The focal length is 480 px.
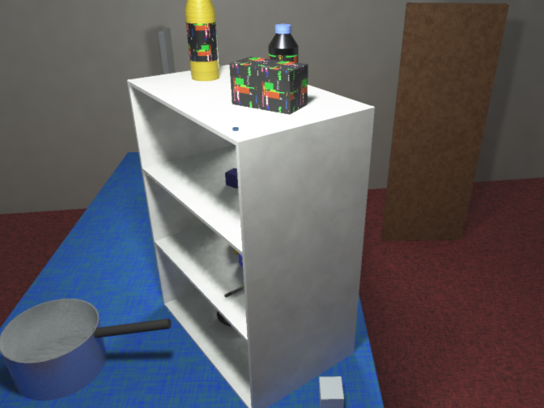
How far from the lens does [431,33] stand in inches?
101.35

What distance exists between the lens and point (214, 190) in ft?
3.34

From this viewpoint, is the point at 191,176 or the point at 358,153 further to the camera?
the point at 191,176

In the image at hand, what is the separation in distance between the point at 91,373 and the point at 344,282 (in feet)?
1.96

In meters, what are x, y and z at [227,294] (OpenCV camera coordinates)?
(-0.092, 0.190, 1.020)

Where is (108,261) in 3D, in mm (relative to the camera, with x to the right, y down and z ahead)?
(-501, 177, 1509)

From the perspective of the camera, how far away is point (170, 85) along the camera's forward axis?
1.00m

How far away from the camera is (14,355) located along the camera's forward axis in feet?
3.69

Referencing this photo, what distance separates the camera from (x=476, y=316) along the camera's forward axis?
2.55 metres

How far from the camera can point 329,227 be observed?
0.91 m

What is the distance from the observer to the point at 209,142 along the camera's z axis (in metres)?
1.20

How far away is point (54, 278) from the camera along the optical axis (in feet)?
4.73

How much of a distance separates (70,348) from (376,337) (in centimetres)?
164.9

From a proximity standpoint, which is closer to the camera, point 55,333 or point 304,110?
point 304,110

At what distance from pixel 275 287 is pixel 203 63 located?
19.05 inches

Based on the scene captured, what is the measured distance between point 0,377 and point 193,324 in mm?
436

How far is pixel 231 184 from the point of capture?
102.7 centimetres

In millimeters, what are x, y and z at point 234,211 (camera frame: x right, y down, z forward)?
(-72, 15, 938)

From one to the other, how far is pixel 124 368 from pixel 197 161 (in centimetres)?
50.8

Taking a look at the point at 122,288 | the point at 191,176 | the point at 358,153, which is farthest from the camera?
the point at 122,288

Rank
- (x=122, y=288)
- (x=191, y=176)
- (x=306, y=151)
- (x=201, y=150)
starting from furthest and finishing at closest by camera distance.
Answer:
(x=122, y=288) → (x=201, y=150) → (x=191, y=176) → (x=306, y=151)

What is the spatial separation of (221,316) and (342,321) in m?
0.34
